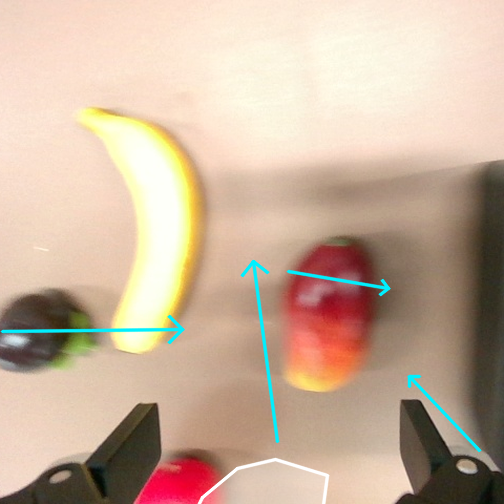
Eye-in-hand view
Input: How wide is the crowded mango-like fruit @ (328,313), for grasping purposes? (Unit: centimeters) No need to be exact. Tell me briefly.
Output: I'd put it at 6 cm.
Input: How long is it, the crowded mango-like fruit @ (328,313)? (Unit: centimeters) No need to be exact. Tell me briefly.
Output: It comes to about 11 cm.
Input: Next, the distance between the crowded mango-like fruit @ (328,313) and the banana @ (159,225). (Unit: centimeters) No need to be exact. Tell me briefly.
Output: 13 cm or so.
